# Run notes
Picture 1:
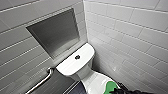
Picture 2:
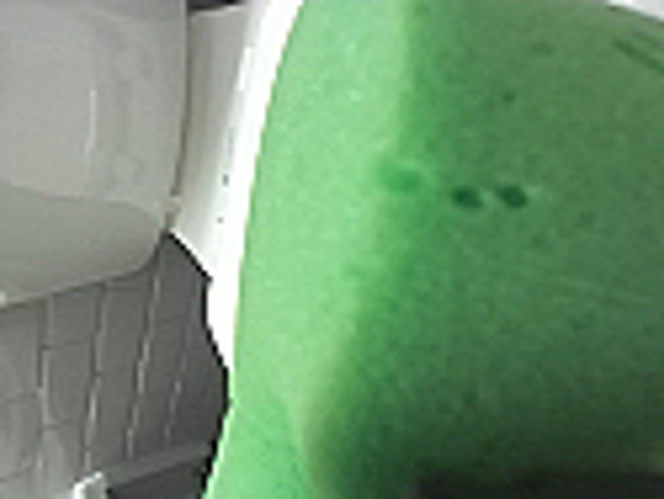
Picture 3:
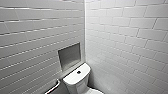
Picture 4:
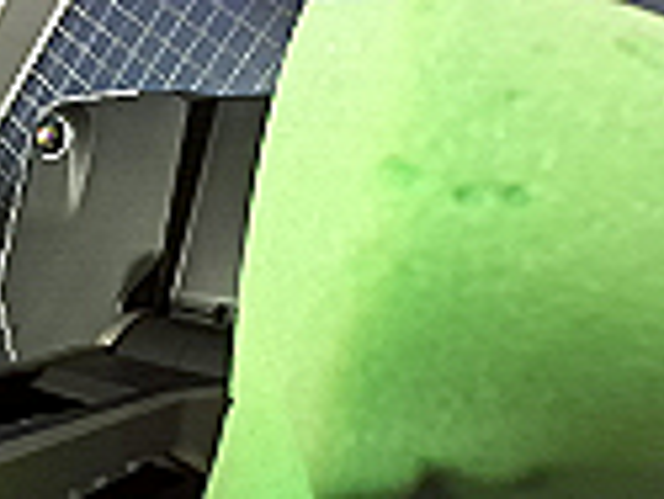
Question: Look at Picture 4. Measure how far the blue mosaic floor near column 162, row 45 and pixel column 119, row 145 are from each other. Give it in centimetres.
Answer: 40.8

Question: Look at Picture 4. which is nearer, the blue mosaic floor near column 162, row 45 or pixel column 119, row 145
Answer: pixel column 119, row 145

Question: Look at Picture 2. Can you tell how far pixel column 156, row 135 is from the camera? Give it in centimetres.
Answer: 40.6

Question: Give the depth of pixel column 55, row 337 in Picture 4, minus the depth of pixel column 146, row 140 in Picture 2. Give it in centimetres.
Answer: 8.9

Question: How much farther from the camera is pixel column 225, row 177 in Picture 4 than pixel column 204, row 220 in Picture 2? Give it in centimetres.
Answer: 8.4

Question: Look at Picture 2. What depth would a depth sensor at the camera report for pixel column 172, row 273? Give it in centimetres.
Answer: 74.8

